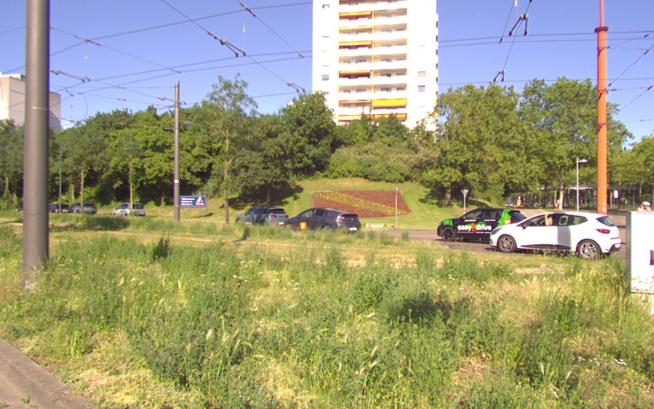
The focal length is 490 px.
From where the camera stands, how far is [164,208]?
56419mm

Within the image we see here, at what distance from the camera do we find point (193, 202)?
151 ft

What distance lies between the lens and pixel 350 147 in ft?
193

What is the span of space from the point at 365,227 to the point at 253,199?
30410mm

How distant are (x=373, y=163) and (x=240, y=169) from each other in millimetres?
16472

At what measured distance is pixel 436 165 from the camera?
4601cm

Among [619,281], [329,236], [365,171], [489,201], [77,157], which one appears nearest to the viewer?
[619,281]

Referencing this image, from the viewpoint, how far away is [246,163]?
43.4m

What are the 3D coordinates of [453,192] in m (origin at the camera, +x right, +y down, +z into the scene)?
(13.54, -1.20, 51.97)

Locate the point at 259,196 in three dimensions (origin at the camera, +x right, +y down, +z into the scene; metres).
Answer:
(-7.03, -0.82, 51.58)

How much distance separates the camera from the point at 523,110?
7113 cm

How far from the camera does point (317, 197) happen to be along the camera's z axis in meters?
49.6

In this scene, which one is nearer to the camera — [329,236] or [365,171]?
[329,236]

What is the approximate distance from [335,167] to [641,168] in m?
52.2

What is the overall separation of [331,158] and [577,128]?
36.4 meters

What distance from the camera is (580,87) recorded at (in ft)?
220

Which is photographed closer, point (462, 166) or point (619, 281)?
point (619, 281)

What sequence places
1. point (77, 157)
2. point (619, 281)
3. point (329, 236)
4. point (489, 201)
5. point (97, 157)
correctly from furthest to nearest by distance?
point (489, 201) > point (97, 157) > point (77, 157) > point (329, 236) > point (619, 281)

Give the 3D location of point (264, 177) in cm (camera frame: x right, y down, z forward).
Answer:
(-553, -233, 4379)

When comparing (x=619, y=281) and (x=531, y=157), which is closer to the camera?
(x=619, y=281)

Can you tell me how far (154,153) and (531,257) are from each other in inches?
1862

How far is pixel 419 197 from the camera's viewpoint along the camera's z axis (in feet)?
163

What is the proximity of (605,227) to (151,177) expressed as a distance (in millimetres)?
45512
